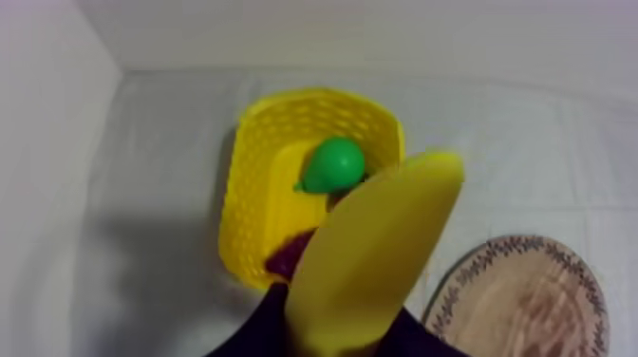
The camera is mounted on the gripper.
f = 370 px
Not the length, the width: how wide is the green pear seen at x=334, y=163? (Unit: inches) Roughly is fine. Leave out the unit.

3

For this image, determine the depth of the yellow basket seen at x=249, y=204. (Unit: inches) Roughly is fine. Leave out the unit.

18

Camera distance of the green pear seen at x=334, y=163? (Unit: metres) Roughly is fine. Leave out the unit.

0.46

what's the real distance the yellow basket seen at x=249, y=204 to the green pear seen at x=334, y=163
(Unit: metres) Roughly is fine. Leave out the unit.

0.12

